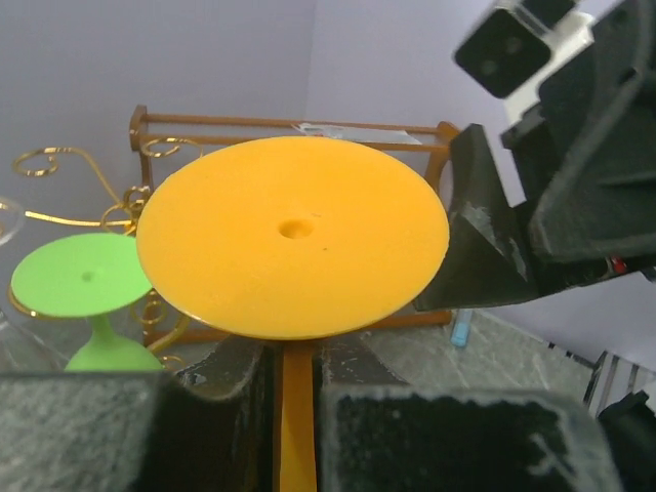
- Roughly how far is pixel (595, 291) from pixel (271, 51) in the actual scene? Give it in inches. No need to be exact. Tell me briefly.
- Looks like 28 inches.
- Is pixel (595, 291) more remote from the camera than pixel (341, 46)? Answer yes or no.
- no
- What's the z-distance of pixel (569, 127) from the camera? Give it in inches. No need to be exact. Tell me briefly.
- 8 inches or so.
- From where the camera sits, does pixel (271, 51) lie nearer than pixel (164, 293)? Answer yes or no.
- no
